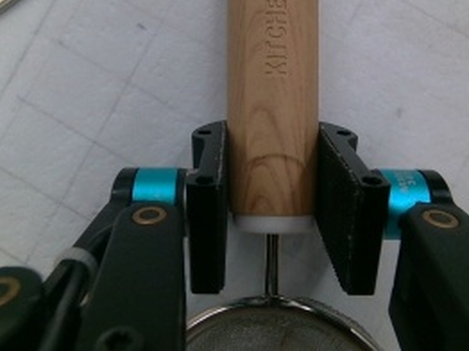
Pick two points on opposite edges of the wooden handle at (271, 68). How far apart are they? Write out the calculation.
True size ≈ 2.0 cm
Endpoints: (228, 68), (317, 68)
Apparent size = 317 - 228 = 89 px
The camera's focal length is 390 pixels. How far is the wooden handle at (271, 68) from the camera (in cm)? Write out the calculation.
Distance = focal length · true size / apparent size = 390 · 2.0 / 89 = 8.8 cm
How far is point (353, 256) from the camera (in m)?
0.072
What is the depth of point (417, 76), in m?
0.111
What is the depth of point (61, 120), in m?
0.111
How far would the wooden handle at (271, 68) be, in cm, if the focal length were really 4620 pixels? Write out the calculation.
Distance = focal length · true size / apparent size = 4620 · 2.0 / 89 = 103.8 cm
